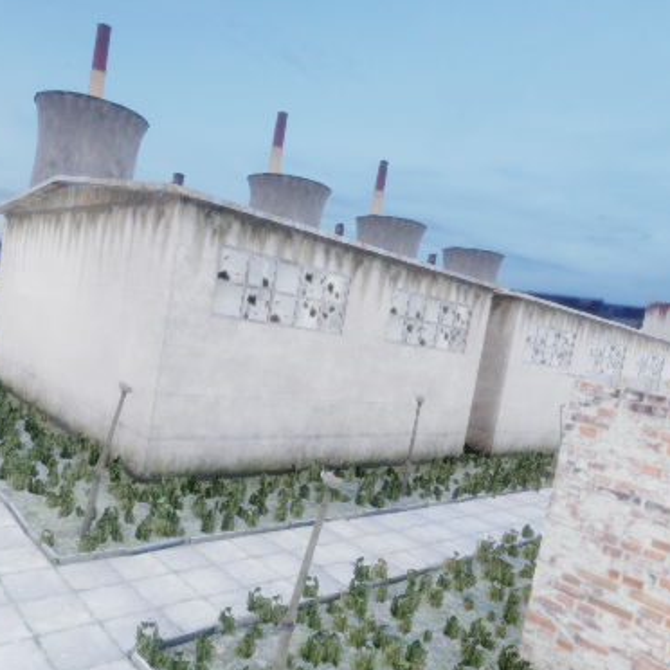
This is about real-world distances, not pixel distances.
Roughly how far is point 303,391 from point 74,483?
7958mm

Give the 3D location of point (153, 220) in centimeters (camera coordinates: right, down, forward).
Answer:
(-526, -327, 1617)

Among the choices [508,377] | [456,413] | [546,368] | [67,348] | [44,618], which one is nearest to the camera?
[44,618]

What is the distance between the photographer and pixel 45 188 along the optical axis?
21431 millimetres

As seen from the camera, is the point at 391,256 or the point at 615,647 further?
the point at 391,256

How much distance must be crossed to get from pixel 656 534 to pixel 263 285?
30863 millimetres

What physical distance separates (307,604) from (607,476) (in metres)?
5.44

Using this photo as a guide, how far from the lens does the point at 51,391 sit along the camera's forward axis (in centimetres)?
2033

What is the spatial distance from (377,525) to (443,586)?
3.60 meters

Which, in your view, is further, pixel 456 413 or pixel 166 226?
pixel 456 413

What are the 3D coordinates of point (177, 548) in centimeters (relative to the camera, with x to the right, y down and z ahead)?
(-339, 456, 1178)

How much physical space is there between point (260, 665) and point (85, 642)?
2.63 m

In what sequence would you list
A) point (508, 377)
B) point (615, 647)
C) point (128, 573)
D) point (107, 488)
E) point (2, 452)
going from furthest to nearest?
point (508, 377) → point (2, 452) → point (107, 488) → point (128, 573) → point (615, 647)

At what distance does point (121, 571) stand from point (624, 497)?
28.6ft

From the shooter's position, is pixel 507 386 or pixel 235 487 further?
pixel 507 386

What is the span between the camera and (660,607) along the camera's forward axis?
904 cm

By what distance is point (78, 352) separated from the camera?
747 inches

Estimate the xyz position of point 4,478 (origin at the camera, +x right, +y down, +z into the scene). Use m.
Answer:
(-8.40, 3.64, 13.54)

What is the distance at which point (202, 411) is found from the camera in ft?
53.9

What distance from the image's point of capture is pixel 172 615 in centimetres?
914

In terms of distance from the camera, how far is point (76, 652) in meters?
7.67

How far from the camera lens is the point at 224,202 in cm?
1562

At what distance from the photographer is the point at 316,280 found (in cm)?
3463
